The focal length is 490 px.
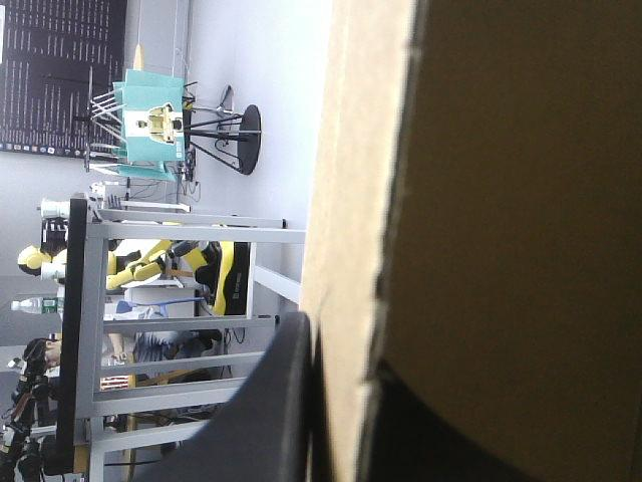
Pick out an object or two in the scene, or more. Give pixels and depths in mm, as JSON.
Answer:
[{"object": "board", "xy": [482, 201], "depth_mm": 80}]

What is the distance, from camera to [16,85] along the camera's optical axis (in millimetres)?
4537

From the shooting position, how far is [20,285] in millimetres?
4660

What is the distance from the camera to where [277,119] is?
3.116 meters

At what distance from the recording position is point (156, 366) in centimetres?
245.8

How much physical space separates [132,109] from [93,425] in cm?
202.6

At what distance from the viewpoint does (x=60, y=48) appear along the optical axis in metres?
4.660

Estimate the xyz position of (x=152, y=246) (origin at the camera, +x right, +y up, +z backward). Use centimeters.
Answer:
(-106.3, -19.8, -323.1)

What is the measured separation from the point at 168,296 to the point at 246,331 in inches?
33.59

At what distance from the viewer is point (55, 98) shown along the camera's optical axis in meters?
4.674

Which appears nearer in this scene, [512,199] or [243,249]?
[512,199]

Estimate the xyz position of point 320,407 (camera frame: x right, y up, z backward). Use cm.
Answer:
(0.1, -3.6, -9.5)

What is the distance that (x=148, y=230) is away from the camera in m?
1.617

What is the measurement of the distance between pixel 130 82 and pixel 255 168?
0.947 metres

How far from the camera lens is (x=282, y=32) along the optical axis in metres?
3.116

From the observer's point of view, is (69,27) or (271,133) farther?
(69,27)

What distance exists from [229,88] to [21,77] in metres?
2.020

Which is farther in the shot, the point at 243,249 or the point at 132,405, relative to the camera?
the point at 243,249
